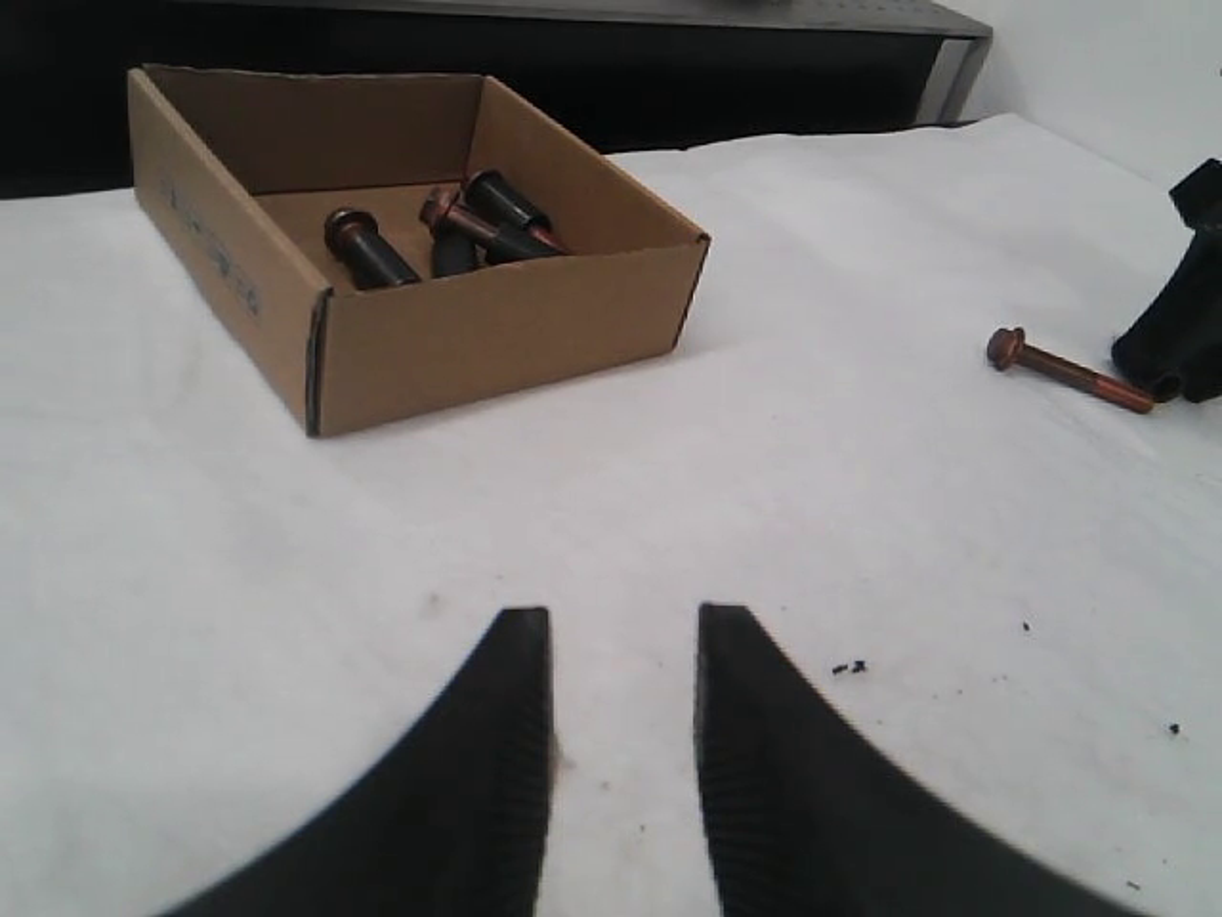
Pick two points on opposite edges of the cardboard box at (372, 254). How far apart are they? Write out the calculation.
Actual size ≈ 18.3 cm
Endpoints: (175, 248), (701, 264)
Apparent size = √((701 − 175)² + (264 − 248)²) = 526 px
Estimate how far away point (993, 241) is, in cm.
54.6
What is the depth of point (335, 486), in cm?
26.6
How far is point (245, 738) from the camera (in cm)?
20.1
